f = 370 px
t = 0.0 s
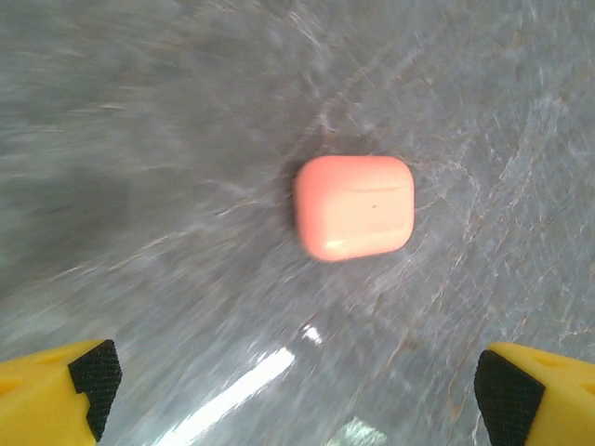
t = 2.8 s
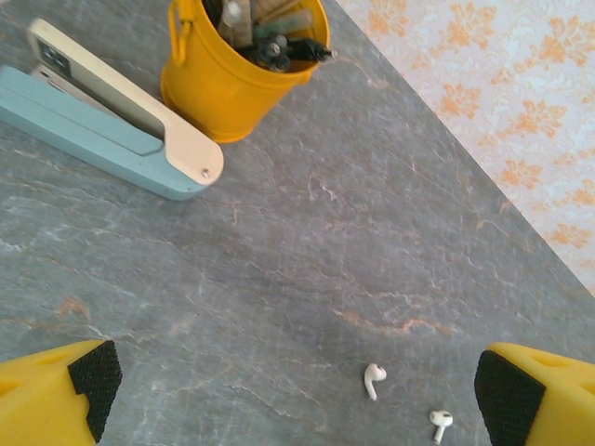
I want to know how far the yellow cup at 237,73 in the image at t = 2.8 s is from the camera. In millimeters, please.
The depth is 231mm.
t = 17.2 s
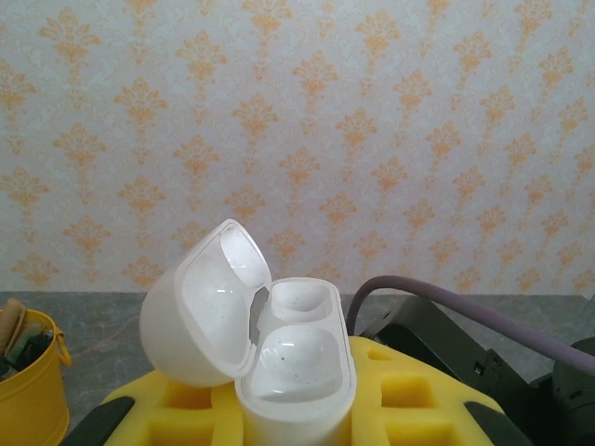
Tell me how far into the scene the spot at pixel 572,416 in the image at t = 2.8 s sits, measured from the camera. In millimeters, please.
63mm or so.
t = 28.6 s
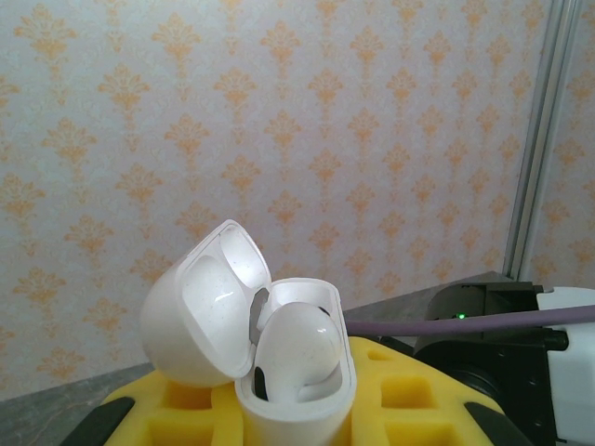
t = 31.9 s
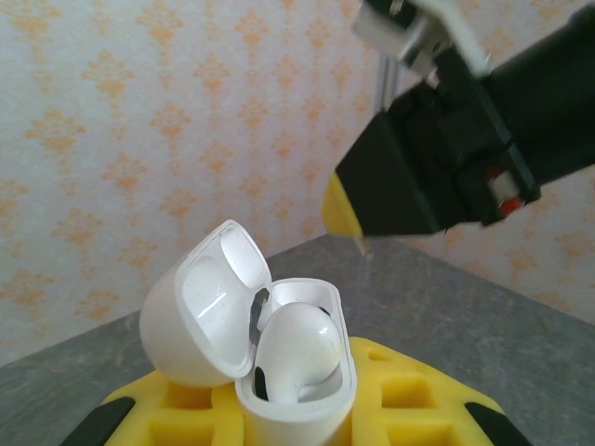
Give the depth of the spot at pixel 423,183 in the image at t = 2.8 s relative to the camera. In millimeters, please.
457mm or so.
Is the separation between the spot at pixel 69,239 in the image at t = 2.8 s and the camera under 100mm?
No.
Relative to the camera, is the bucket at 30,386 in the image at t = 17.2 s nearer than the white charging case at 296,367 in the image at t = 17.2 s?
No.
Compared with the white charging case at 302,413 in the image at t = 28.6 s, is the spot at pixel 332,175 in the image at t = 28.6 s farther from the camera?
Yes.
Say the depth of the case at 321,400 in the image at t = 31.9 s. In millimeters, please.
Estimated at 61mm.
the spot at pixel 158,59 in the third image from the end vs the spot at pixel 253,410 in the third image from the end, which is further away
The spot at pixel 158,59 in the third image from the end is further.
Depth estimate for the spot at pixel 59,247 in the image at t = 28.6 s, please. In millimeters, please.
Close to 483mm.
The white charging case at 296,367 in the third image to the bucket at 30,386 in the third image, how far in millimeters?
They're about 326mm apart.
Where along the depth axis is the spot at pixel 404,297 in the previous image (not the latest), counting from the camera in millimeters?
Maybe 744mm.
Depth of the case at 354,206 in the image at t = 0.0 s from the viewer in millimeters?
Approximately 152mm.
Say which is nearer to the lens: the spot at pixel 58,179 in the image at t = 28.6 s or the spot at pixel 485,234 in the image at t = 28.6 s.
The closer one is the spot at pixel 58,179 in the image at t = 28.6 s.
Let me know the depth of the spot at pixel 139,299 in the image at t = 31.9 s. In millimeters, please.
Around 569mm.
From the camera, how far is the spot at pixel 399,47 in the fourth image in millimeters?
Roughly 590mm.
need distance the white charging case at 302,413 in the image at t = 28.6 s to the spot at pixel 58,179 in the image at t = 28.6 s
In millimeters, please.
~509mm
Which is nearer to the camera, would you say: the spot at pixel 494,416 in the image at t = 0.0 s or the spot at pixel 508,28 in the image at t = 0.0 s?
It's the spot at pixel 494,416 in the image at t = 0.0 s.
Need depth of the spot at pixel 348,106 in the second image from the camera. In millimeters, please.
416mm from the camera.
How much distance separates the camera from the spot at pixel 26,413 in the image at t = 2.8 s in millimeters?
The camera is 64mm from the spot at pixel 26,413 in the image at t = 2.8 s.
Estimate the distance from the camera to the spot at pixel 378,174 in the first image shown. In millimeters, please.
157mm.
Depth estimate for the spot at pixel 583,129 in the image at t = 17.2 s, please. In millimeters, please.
It's 589mm away.
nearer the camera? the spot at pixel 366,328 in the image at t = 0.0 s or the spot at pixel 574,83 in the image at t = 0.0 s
Looks like the spot at pixel 366,328 in the image at t = 0.0 s.
